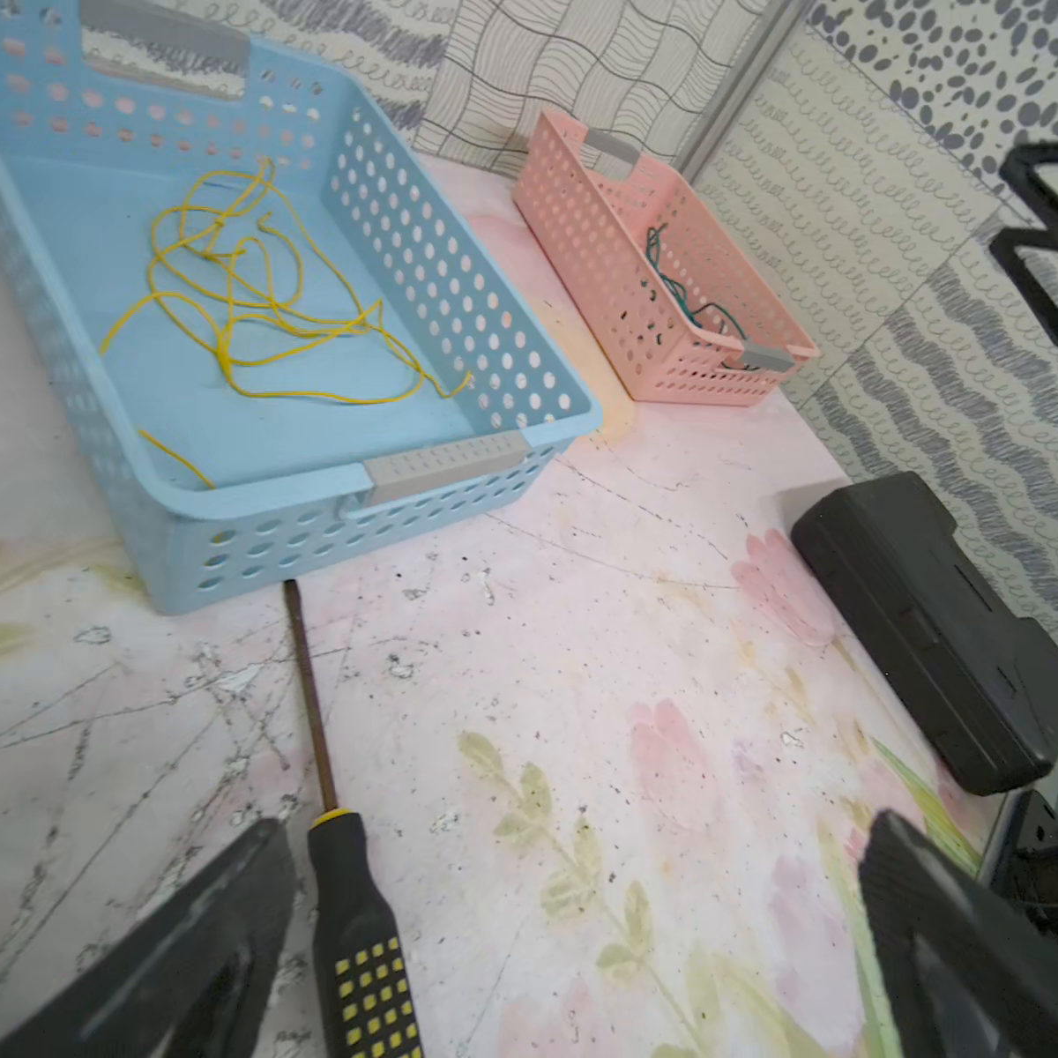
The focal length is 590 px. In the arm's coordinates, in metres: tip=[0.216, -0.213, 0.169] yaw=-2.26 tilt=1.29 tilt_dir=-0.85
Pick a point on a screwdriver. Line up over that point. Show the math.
Screwdriver: pixel (362, 986)
Going straight down, the gripper lands at: (360, 988)
Error right in the image ≈ 0.001 m
Error up in the image ≈ 0.001 m
Image right, in the arm's axes = (cos(yaw), sin(yaw)) = (cos(-2.26), sin(-2.26)) = (-0.636, -0.772)
Image up, in the arm's axes = (-sin(yaw), cos(yaw)) = (0.772, -0.636)
Move = error right × image right + error up × image up = 0.001 × (-0.636, -0.772) + 0.001 × (0.772, -0.636) = (0.000, -0.001) m
New position = tip + move = (0.216, -0.213) + (0.000, -0.001) = (0.216, -0.214) m
Distance to move = √(0.000² + (-0.001)²) = 0.001 m
Lined up before the move (within 0.02 m)? 0.001 < 0.02, so yes
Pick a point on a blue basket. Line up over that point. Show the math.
Blue basket: pixel (86, 148)
Going straight down, the gripper lands at: (360, 988)
Error right in the image ≈ -0.234 m
Error up in the image ≈ 0.331 m
Image right, in the arm's axes = (cos(yaw), sin(yaw)) = (cos(-2.26), sin(-2.26)) = (-0.636, -0.772)
Image up, in the arm's axes = (-sin(yaw), cos(yaw)) = (0.772, -0.636)
Move = error right × image right + error up × image up = -0.234 × (-0.636, -0.772) + 0.331 × (0.772, -0.636) = (0.404, -0.030) m
New position = tip + move = (0.216, -0.213) + (0.404, -0.030) = (0.620, -0.243) m
Distance to move = √(0.404² + (-0.030)²) = 0.405 m
Lined up before the move (within 0.02 m)? 0.405 ≥ 0.02, so no
